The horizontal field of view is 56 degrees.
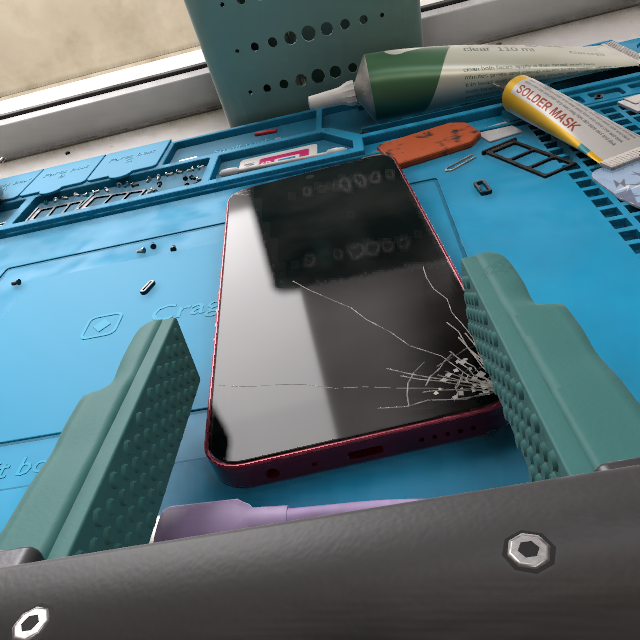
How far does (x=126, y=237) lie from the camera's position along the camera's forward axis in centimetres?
27.8

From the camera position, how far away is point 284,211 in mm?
241

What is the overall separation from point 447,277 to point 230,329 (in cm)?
6.7

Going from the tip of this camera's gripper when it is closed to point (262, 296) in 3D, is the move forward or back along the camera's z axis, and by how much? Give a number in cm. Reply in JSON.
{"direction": "forward", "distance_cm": 4.0}

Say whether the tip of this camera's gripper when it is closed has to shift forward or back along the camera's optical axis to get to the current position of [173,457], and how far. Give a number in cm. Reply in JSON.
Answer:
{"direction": "back", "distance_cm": 2.2}

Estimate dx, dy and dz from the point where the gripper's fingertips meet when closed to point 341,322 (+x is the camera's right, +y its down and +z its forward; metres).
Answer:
(0.005, 0.000, 0.019)

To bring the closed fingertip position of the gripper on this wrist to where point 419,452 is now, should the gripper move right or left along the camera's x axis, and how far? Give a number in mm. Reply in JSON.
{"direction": "right", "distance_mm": 22}

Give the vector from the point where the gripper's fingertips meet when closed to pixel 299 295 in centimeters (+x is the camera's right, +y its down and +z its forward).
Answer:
(-0.7, -0.8, 3.6)

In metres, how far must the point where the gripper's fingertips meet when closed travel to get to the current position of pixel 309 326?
0.02

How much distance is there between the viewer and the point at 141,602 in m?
0.06

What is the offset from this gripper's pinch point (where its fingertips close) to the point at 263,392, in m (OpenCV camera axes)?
(-0.015, 0.018, 0.003)

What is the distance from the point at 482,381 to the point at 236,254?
112mm

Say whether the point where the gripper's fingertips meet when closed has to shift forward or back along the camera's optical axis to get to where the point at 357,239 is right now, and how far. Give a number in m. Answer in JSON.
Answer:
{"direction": "forward", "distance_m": 0.056}

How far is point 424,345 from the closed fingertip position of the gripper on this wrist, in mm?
27

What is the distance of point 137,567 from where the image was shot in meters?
0.07

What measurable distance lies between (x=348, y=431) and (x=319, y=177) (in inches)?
5.94

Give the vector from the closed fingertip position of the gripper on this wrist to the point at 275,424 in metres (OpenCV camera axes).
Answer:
(-0.011, 0.025, -0.008)

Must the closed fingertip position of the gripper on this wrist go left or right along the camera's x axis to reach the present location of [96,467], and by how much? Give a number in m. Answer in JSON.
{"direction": "left", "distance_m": 0.040}

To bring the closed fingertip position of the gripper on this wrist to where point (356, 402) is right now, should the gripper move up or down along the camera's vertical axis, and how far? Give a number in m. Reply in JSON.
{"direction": "down", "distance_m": 0.019}

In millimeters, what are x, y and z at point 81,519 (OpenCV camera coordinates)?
(-37, 31, 94)
